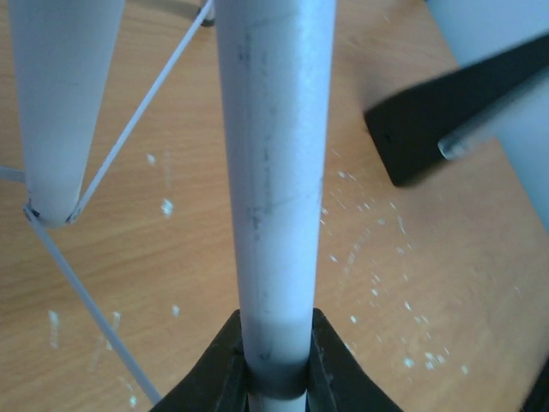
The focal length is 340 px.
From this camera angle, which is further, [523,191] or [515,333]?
[523,191]

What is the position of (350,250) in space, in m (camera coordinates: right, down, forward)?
(0.076, 0.042, 0.325)

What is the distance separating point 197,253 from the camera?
0.788ft

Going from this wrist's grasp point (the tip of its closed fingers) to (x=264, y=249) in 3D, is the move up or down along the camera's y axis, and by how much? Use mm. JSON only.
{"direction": "up", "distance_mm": 28}

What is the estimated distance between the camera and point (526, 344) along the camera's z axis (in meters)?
0.45

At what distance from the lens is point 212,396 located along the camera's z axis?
52mm

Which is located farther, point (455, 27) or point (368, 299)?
point (455, 27)

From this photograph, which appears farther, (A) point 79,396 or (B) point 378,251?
(B) point 378,251

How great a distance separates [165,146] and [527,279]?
0.57 m

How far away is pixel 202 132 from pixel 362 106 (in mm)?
237

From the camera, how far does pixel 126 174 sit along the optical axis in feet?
0.76

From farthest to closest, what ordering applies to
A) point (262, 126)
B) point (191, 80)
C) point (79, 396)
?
point (191, 80), point (79, 396), point (262, 126)

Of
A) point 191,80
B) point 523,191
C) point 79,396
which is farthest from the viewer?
point 523,191

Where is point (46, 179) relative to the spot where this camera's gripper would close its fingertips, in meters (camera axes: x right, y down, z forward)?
(-0.079, -0.044, 0.019)

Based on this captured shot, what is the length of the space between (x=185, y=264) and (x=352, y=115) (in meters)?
0.28

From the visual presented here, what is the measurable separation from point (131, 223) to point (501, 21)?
2.594 ft

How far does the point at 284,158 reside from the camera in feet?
0.15

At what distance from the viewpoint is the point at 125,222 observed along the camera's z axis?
0.723 feet

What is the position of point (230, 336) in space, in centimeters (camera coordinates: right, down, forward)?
(-0.9, 2.8, 7.3)

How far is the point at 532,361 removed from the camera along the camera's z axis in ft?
1.44

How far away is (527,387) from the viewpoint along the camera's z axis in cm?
41.0

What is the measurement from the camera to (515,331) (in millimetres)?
442

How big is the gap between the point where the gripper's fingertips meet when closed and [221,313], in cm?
15.0

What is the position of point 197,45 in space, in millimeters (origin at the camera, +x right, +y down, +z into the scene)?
(-68, -149, 309)

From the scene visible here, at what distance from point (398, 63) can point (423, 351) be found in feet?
1.39

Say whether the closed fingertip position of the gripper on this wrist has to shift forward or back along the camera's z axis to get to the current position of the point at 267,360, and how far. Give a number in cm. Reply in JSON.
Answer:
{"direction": "back", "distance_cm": 3.0}

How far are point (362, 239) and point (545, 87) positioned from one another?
8.34 inches
